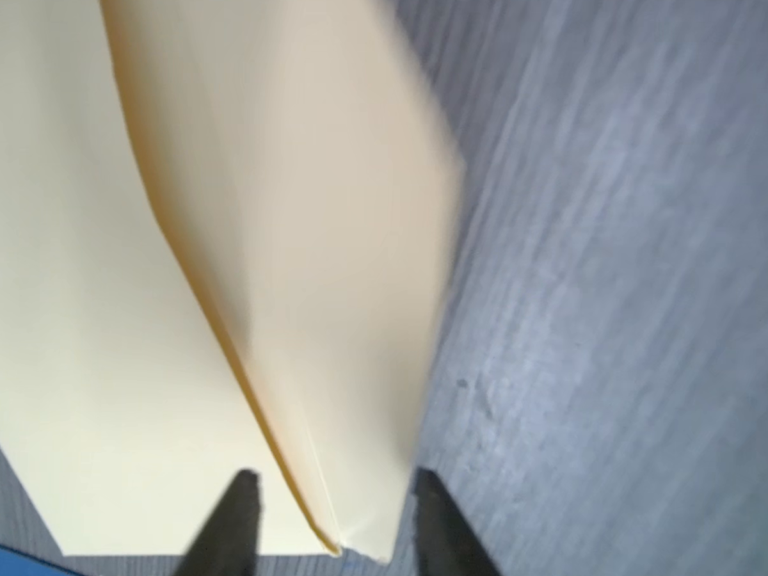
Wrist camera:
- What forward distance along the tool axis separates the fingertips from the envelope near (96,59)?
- The envelope near (96,59): 1.6 in.
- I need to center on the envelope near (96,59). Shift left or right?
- From what I can see, left.
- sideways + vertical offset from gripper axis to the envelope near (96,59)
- Shift 2.2 in to the left and 3.1 in up.
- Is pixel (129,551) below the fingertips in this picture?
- Yes.
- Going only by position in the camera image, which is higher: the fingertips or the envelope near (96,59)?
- The envelope near (96,59) is higher in the camera image.
